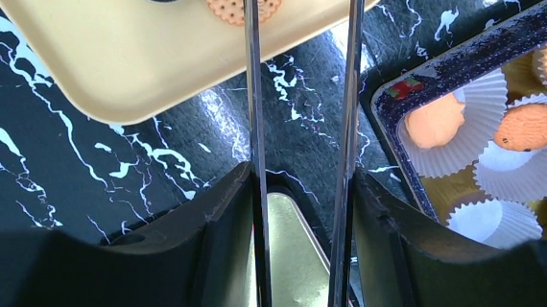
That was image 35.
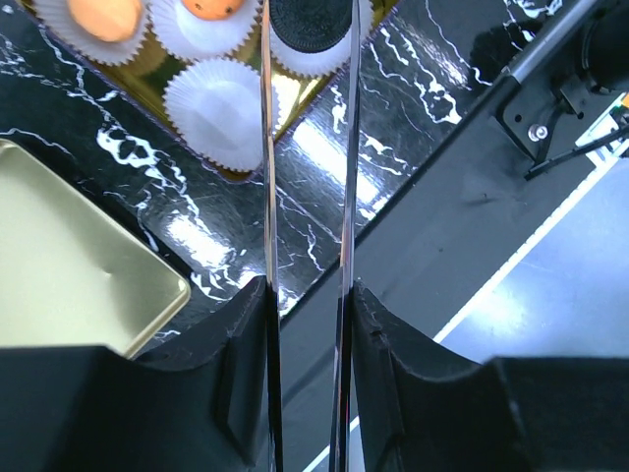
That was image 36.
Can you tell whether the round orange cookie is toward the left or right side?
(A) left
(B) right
(A)
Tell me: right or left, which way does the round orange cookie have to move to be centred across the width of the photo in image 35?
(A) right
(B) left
(B)
